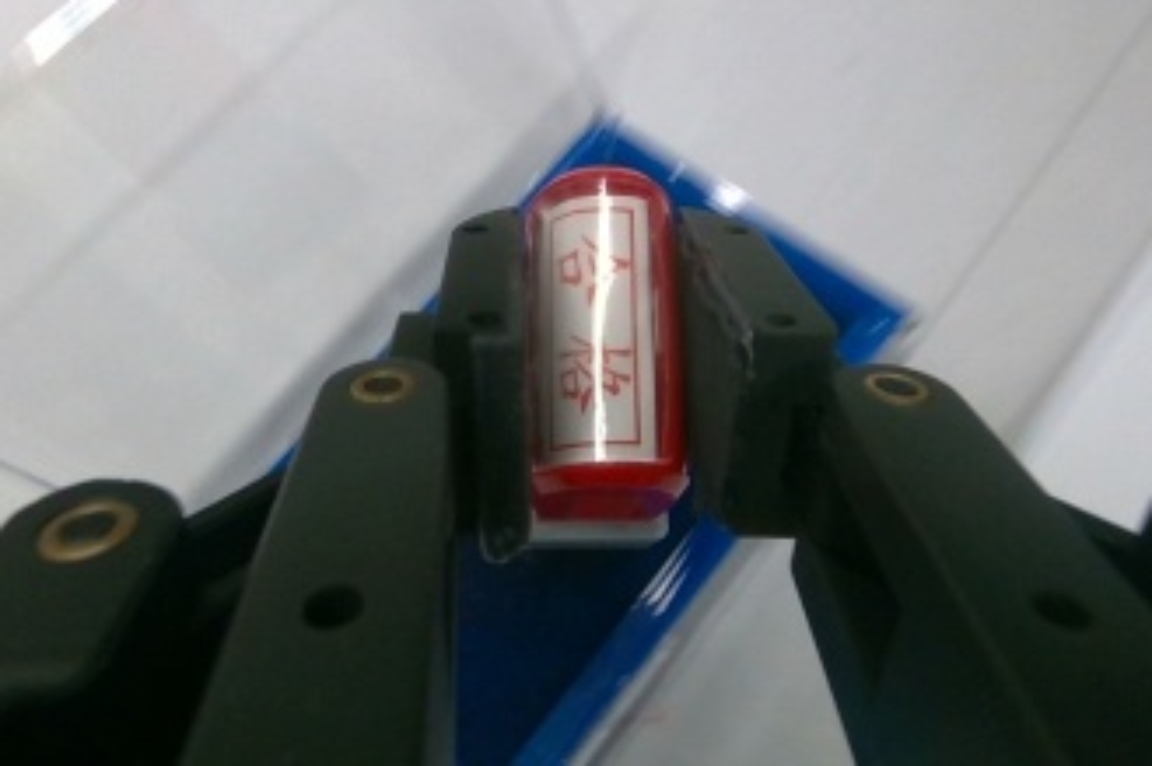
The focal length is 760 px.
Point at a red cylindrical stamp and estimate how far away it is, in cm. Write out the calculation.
Pixel: (600, 222)
Edges: (598, 168), (610, 518)
Apparent size = √((610 − 598)² + (518 − 168)²) = 350 px
Real size ≈ 4.9 cm
Depth = focal length × real size / apparent size = 760 × 4.9 / 350 = 10.6 cm
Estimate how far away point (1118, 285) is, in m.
0.17
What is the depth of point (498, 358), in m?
0.08
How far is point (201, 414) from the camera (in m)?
0.18
